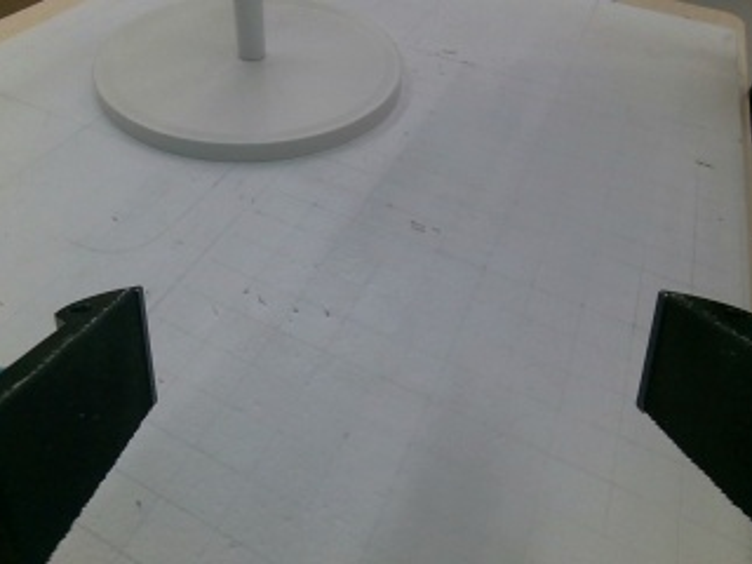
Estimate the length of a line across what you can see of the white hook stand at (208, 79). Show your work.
True size: about 20.1 cm
Edges: (95, 79), (400, 79)
Size in pixels = 400 - 95 = 305 px
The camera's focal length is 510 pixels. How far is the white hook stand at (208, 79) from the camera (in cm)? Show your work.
Distance = focal length * true size / size in pixels = 510 * 20.1 / 305 = 33.6 cm
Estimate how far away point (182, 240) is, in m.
0.256
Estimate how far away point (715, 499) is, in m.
0.187
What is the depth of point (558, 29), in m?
0.441
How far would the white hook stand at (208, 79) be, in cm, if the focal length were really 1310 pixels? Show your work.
Distance = focal length * true size / size in pixels = 1310 * 20.1 / 305 = 86.3 cm
